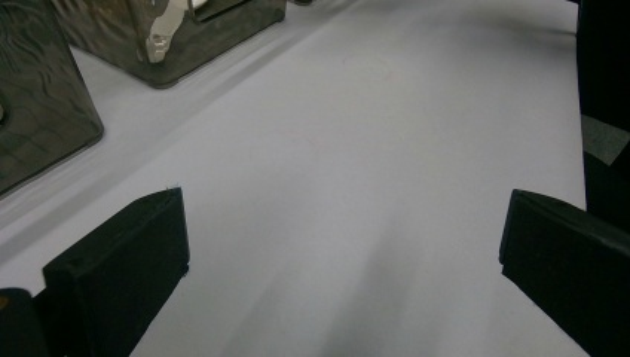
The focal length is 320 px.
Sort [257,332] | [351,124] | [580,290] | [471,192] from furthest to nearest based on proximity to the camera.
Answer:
[351,124] > [471,192] > [257,332] > [580,290]

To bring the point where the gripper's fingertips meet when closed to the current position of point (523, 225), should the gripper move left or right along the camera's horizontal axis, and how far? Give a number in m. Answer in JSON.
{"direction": "right", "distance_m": 0.041}

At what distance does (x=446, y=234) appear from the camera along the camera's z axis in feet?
0.555

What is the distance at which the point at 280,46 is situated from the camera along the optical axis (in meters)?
0.262

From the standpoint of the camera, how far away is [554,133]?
24.2 cm

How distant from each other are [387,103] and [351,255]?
0.416ft

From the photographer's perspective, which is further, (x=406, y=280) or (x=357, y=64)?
(x=357, y=64)

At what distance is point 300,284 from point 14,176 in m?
0.140

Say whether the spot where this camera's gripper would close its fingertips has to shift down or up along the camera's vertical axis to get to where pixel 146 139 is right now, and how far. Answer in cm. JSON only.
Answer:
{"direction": "up", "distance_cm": 3.0}

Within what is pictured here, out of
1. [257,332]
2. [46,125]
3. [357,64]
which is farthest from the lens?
[357,64]

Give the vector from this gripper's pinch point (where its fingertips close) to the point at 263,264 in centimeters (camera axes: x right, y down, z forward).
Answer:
(-3.3, 3.1, 3.1)

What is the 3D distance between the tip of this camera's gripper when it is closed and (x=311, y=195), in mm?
60

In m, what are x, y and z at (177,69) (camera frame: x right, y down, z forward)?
(-0.090, -0.071, 0.209)

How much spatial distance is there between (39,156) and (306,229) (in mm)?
132

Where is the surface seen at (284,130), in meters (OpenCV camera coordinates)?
(-0.019, -0.030, 0.201)

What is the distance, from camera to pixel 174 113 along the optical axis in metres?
0.197

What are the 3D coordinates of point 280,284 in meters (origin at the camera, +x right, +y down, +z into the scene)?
(-0.015, 0.046, 0.140)

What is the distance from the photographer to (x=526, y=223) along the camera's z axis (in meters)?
0.077

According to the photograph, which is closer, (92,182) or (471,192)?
(92,182)

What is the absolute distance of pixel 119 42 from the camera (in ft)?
0.637

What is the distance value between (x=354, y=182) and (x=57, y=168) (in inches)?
6.02

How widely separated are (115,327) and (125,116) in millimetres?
162

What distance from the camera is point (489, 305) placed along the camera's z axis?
14.7 centimetres

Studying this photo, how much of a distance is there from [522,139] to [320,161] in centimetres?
15.4

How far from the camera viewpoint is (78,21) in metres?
0.202

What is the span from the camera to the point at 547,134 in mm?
240

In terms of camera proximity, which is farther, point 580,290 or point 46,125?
point 46,125
